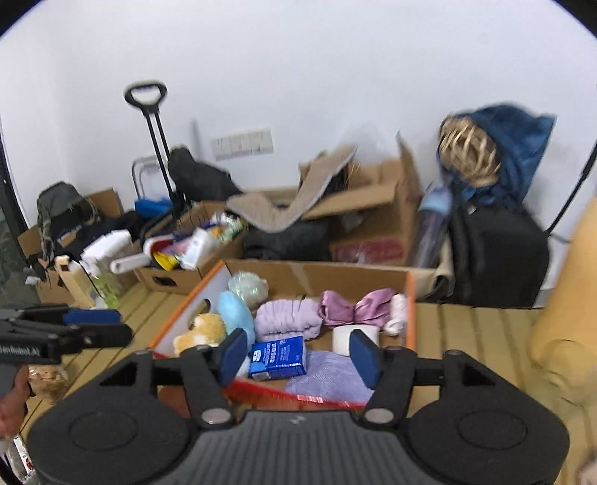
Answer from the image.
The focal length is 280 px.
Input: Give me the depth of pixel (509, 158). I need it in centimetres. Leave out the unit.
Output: 52.6
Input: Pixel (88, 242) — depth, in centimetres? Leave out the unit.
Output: 85.5
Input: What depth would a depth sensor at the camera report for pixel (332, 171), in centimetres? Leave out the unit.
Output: 61.8
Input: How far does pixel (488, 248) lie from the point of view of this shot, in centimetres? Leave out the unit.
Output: 52.2
